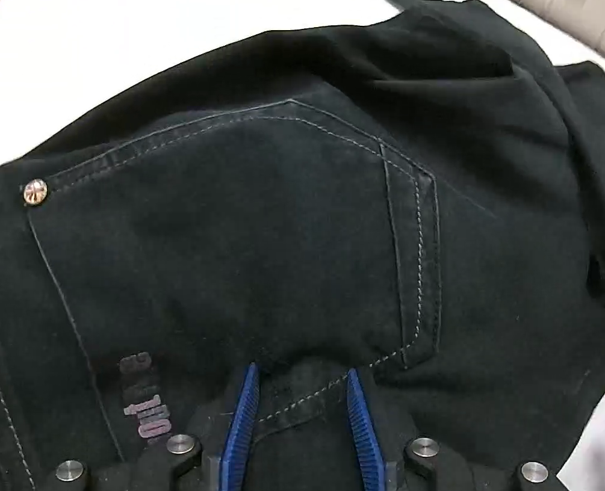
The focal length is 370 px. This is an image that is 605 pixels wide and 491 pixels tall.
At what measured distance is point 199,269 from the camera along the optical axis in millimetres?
127

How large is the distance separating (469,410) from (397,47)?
18.7 centimetres

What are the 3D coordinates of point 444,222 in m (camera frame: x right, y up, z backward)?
(0.060, 0.011, -0.150)

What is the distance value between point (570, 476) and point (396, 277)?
0.419 ft

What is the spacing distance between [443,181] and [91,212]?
0.150 m

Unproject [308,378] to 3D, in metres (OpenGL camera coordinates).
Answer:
(0.002, -0.045, -0.121)

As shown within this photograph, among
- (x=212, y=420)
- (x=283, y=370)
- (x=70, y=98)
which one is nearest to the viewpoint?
(x=212, y=420)

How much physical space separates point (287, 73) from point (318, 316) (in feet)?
0.410

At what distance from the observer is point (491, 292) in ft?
0.474

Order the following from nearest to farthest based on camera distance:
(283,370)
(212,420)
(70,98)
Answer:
(212,420), (283,370), (70,98)

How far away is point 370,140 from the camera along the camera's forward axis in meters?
0.161

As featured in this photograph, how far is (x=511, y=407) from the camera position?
125 millimetres

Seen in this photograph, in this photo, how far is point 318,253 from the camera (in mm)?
135

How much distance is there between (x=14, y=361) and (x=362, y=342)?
0.427 ft

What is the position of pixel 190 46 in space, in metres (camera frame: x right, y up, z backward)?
(-0.093, 0.171, -0.273)

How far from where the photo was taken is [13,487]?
0.081 metres

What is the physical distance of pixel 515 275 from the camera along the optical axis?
15.0 cm

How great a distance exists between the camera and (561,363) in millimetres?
137

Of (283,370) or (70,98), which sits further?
(70,98)

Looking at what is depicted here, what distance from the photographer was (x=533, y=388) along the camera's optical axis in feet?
0.428

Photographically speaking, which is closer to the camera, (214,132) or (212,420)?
(212,420)

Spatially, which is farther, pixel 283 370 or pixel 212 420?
pixel 283 370

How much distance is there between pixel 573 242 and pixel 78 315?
23.8 cm
